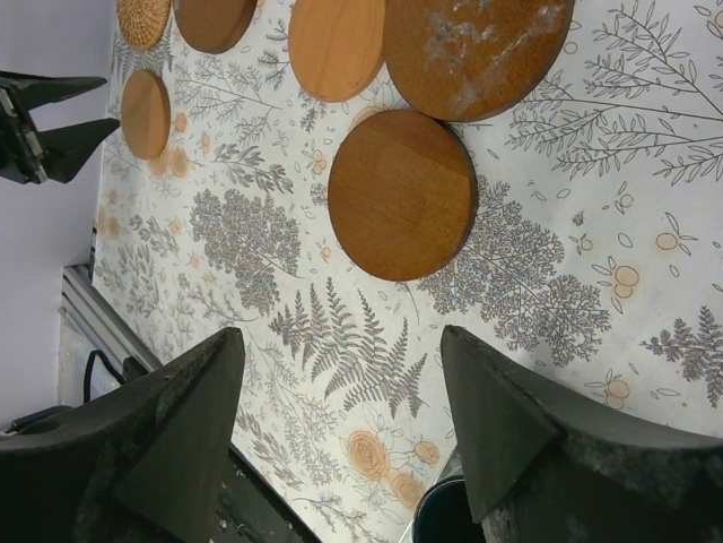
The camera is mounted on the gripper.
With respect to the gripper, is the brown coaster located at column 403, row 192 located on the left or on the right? right
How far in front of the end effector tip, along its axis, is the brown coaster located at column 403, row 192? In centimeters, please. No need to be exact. 16cm
